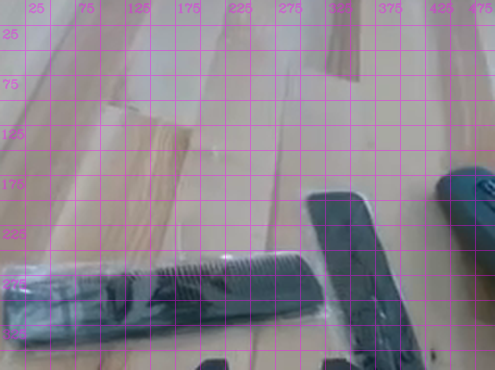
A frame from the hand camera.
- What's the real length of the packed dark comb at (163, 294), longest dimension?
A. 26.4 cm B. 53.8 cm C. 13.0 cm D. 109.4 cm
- C. 13.0 cm
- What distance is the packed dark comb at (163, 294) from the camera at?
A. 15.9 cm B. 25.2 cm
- B. 25.2 cm
